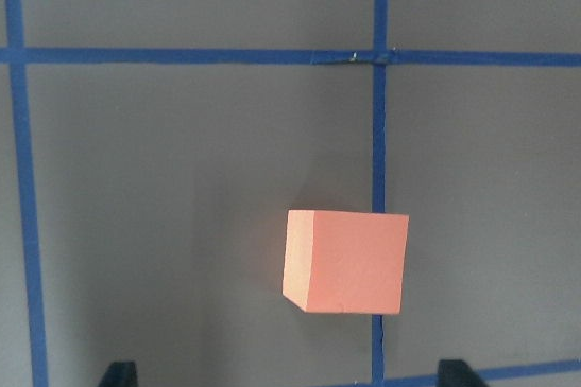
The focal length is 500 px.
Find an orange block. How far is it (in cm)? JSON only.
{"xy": [343, 262], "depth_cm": 29.8}
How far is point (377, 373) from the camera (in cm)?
37.4
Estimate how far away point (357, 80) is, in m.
0.35
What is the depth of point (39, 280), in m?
0.33
